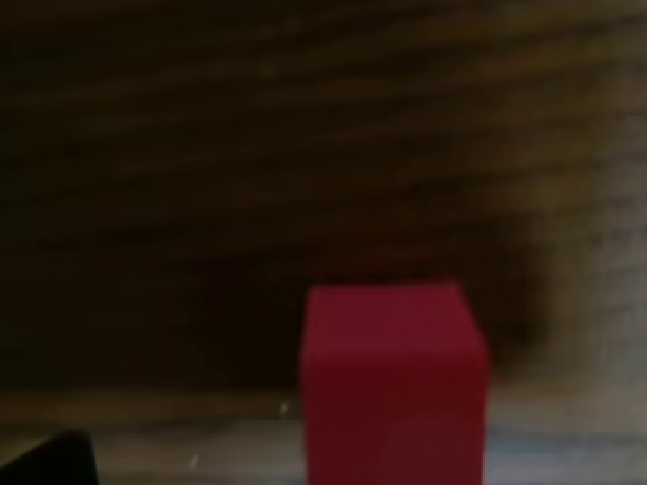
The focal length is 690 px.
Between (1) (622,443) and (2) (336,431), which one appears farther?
(1) (622,443)

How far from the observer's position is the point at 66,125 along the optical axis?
111mm

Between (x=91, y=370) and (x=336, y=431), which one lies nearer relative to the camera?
(x=336, y=431)

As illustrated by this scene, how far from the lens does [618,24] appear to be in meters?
0.105

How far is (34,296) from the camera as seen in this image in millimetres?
119

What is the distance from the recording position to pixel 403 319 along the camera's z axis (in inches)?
4.06

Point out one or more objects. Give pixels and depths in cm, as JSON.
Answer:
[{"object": "red cube", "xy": [390, 397], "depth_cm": 9.3}]

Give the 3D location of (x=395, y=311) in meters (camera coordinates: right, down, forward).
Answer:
(0.011, 0.011, 0.107)

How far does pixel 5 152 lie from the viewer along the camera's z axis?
112mm

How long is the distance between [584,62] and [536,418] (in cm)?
6.5

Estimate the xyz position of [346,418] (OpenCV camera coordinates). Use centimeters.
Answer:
(0.3, 2.4, 9.4)

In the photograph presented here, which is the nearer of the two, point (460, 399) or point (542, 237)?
point (460, 399)

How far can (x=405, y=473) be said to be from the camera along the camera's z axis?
0.314 feet

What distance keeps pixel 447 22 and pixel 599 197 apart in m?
0.040

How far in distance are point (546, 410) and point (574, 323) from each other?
1.8 cm

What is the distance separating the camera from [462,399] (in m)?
0.093

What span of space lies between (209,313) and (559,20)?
2.96 inches

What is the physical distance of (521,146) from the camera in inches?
4.34
